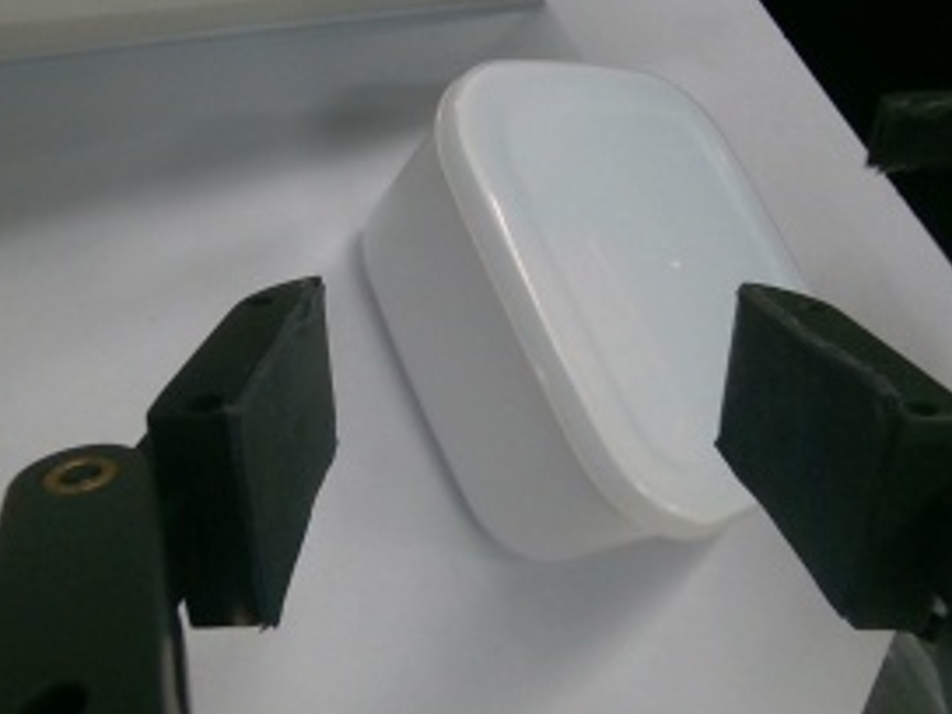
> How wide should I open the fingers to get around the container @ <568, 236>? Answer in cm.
11.7
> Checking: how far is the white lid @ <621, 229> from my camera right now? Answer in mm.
189
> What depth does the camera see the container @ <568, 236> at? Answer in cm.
17.7
